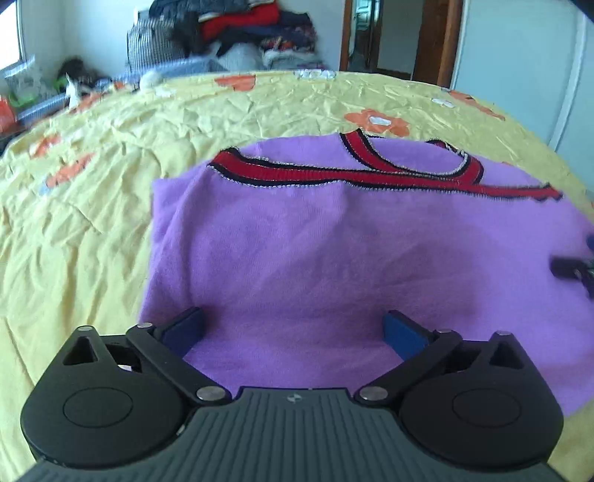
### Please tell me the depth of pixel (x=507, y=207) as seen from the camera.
22.0 cm

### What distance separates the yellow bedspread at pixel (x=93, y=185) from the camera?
23.8 cm

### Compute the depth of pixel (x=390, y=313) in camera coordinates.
13.4 cm

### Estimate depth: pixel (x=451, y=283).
16.3 cm

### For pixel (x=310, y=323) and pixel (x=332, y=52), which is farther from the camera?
pixel (x=332, y=52)

